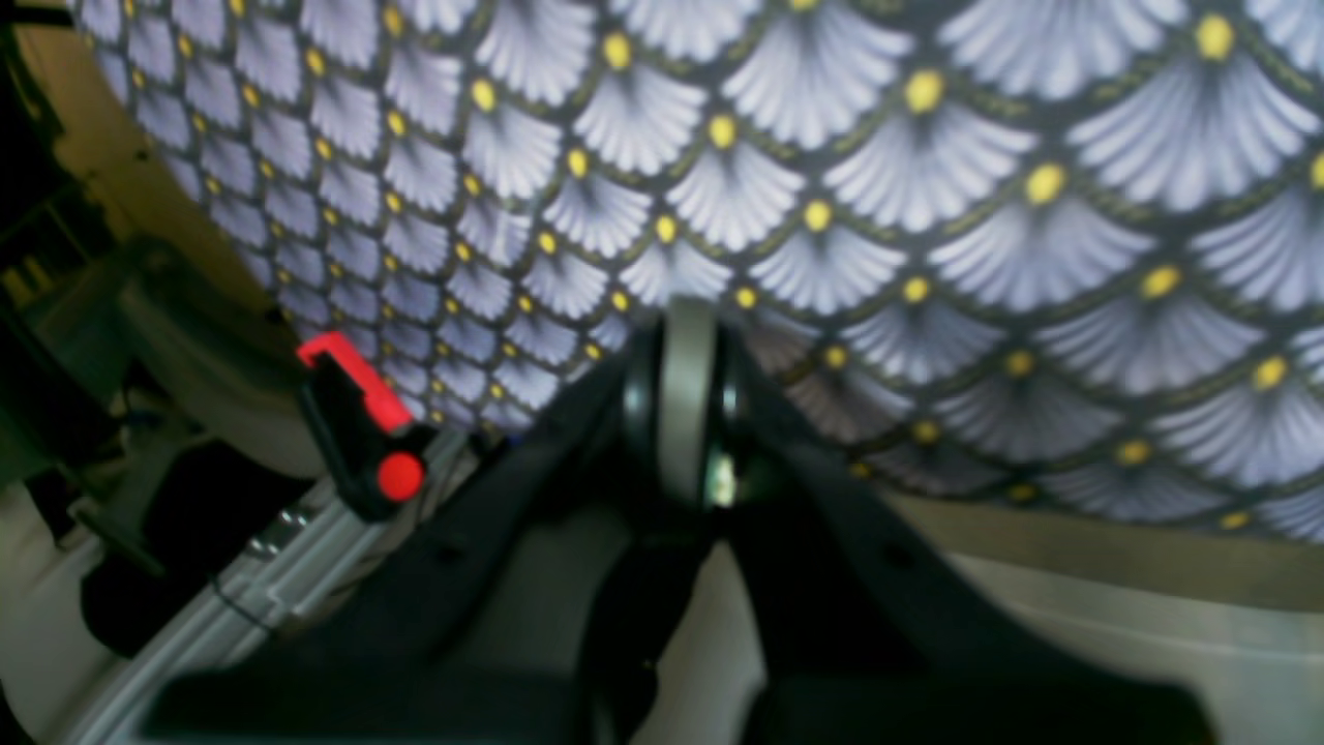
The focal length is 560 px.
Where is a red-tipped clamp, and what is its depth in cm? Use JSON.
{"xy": [358, 414], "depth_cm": 27.1}
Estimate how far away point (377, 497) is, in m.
0.269
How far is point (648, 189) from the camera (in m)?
0.134
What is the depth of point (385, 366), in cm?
25.9
